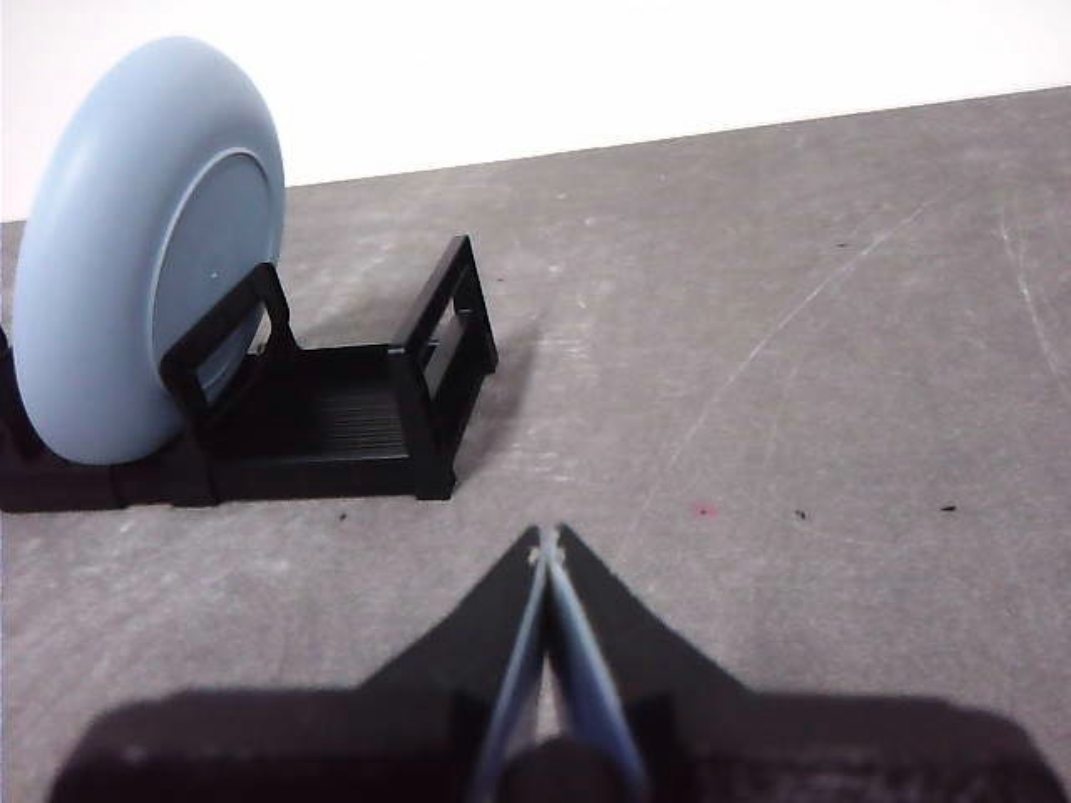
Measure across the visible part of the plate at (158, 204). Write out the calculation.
Actual span ~ 17.1 cm
Edge pixels: (37, 428), (242, 71)
Span in pixels = sqrt((242 - 37)**2 + (428 - 71)**2) = 412 px
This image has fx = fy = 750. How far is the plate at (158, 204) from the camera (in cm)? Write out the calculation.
Depth = focal length * actual span / span in pixels = 750 * 17.1 / 412 = 31.1 cm
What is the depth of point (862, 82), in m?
0.690
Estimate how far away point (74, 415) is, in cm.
29.6
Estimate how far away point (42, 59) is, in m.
0.770
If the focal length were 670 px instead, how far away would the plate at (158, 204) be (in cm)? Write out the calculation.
Depth = focal length * actual span / span in pixels = 670 * 17.1 / 412 = 27.8 cm
